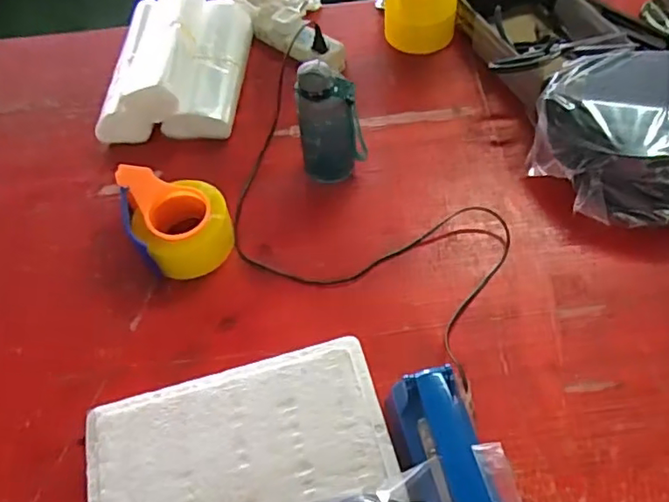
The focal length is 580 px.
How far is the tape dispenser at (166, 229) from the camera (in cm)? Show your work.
Edge pixels: (123, 223), (232, 223)
Real size ≈ 14.1 cm
Size in the image = 232 − 123 = 109 px
Distance = focal length × real size ÷ size in the image = 580 × 14.1 ÷ 109 = 75.0 cm
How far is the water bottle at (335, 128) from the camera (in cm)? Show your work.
Edge pixels: (318, 59), (337, 182)
Real size ≈ 16.1 cm
Size in the image = √((337 − 318)² + (182 − 59)²) = 124 px
Distance = focal length × real size ÷ size in the image = 580 × 16.1 ÷ 124 = 75.3 cm
